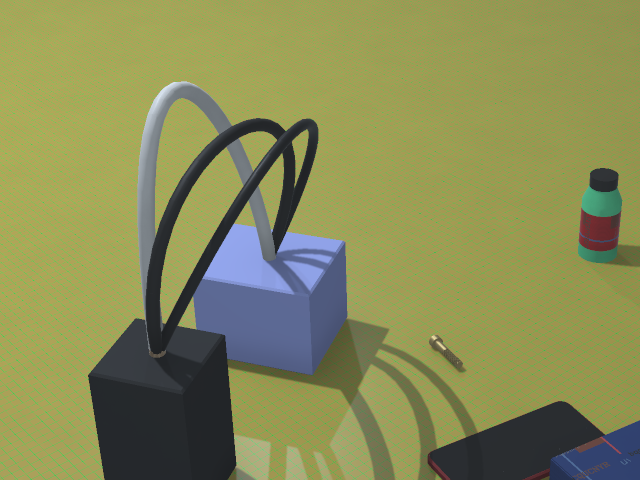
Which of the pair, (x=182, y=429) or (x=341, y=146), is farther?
(x=341, y=146)

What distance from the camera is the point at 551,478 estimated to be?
111.5cm

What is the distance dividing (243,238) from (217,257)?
42mm

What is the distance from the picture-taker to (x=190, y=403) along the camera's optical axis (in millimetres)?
1024

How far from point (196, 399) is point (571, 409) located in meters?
0.36

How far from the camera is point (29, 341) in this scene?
1322 millimetres

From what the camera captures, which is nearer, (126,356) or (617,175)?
(126,356)

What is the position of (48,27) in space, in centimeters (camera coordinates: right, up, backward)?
(-43.4, 33.9, -206.4)

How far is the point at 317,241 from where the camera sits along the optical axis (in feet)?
4.23

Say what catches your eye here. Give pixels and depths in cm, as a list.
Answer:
- bottle (600, 217): 138.4 cm

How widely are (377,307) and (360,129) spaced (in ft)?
1.38

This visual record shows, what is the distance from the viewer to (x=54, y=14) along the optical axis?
2.11 m

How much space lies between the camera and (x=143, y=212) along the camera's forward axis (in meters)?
1.00

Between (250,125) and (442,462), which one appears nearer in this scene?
(250,125)

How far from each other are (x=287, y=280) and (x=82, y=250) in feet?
1.12

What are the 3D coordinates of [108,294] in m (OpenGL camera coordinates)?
(-0.228, -0.059, -1.392)

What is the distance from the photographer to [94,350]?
1305 mm

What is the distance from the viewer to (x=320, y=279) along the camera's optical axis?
1232 millimetres
